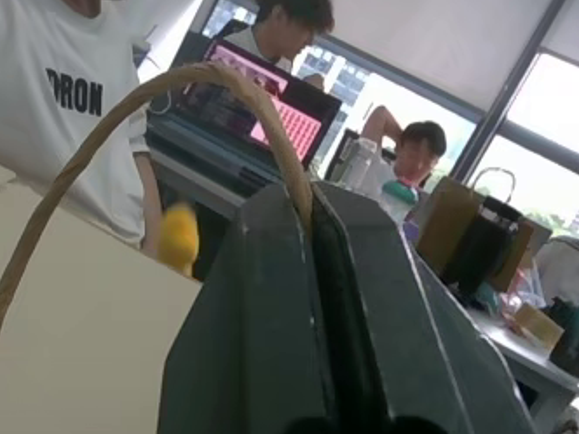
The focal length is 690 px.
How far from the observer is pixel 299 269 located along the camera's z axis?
0.227 feet

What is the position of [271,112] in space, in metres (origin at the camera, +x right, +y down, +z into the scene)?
(-0.003, -0.016, 0.105)

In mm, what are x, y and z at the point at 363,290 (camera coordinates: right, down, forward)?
(7, 7, 69)

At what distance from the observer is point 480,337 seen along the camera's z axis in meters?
0.071

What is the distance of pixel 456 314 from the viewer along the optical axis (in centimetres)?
7.2

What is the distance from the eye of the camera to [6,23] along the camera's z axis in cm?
92.6

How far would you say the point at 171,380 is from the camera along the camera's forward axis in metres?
0.073

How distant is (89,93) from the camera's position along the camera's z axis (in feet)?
3.444

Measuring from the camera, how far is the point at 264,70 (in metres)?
1.581

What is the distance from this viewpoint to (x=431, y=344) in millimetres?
66
